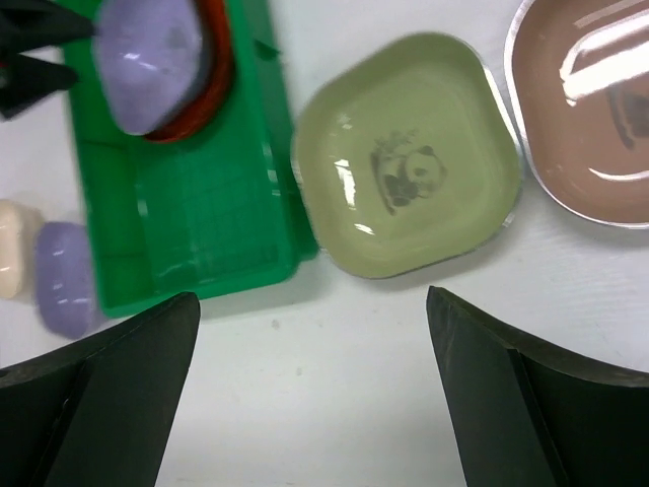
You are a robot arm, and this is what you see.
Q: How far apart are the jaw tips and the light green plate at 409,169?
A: It's 167 mm.
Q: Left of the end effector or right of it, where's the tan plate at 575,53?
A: Looks like right.
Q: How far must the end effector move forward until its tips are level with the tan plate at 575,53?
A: 152 mm more.
